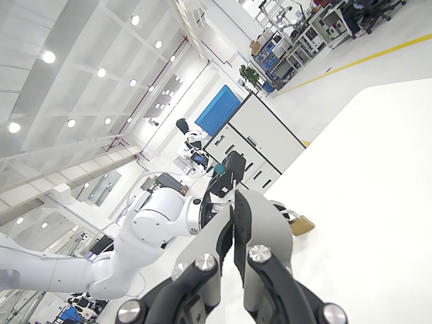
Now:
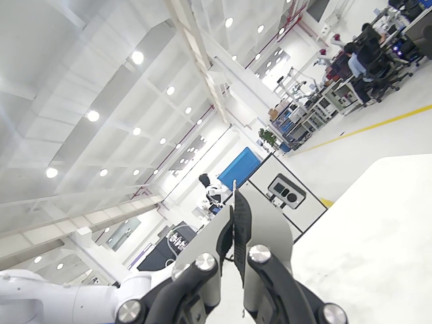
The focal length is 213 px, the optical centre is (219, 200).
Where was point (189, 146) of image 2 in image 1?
[164, 88]
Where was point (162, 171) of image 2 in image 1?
[136, 118]
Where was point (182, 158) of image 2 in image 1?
[157, 102]
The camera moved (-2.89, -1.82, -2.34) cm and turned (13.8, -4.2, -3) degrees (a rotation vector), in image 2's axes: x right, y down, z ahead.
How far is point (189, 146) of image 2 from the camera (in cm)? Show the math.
In image 1: (164, 88)
Lens distortion: small
Corrected for the turn = (164, 88) rotated by (-13.8, 4.2, 3) degrees = (189, 146)
Shift in x = 189 - 189 = 0 px, too small to triangulate
Depth by eye ≈ 631.8 cm
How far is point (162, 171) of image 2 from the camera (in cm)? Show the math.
In image 1: (136, 118)
Lens distortion: small
Corrected for the turn = (136, 118) rotated by (-13.8, 4.2, 3) degrees = (161, 171)
Shift in x = 161 - 162 = -1 px, too small to triangulate
Depth by eye ≈ 633.5 cm
